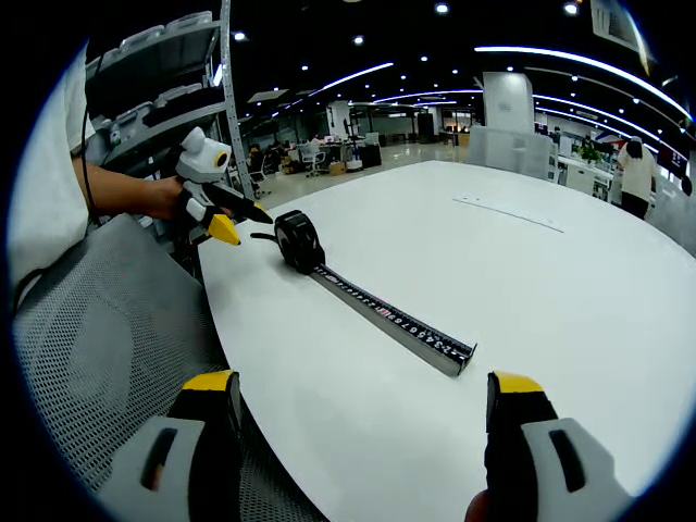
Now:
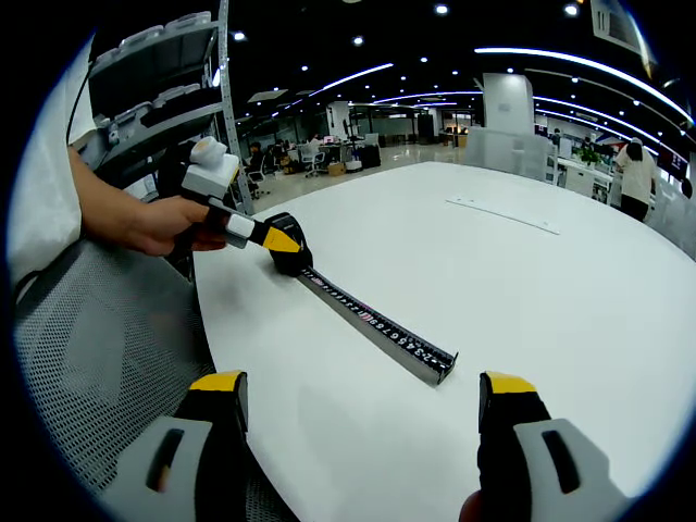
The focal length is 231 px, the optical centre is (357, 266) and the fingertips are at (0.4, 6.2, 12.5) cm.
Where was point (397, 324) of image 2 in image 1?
[415, 319]
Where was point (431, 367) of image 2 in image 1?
[451, 358]
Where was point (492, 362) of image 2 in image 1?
[507, 354]
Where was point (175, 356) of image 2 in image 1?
[186, 357]
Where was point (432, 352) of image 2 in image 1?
[451, 344]
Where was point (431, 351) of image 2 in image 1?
[450, 344]
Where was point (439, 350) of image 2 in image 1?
[458, 342]
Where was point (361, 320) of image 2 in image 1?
[379, 315]
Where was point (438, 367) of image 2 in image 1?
[458, 358]
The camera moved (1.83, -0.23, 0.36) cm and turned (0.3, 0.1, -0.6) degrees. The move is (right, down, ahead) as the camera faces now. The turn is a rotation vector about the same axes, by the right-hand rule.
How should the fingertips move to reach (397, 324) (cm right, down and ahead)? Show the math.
In image 1: (415, 319)
Lens distortion: small
With the camera's turn undone = (415, 319) rotated by (-0.3, -0.1, 0.6) degrees = (414, 321)
Disparity in x = 414 - 397 = 17 px
Pixels from centre = 414 - 357 = 57 px
Depth = (focal length * move right - pixels from centre * move ahead) / disparity = (231 * 1.83 - 57 * 0.36) / 17 = (422.73 - 20.52) / 17 = 402.21 / 17 = 23.7 cm
Right of the camera ~ 4.3 cm
Down from the camera ~ 6.1 cm
From the fingertips = (right, down, depth) - fingertips = (4.3, 6.1, 23.7) - (0.4, 6.2, 12.5) = (3.9, -0.1, 11.2) cm
Between the fingers? no
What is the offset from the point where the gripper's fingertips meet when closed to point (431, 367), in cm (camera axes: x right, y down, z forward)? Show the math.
In image 1: (451, 358)
Lens distortion: too large to triangulate
Depth by eye ~ 17.7 cm
Right of the camera ~ 6.3 cm
Down from the camera ~ 8.6 cm
From the fingertips = (right, down, depth) - fingertips = (6.3, 8.6, 17.7) - (0.4, 6.2, 12.5) = (5.9, 2.4, 5.2) cm
Between the fingers? no
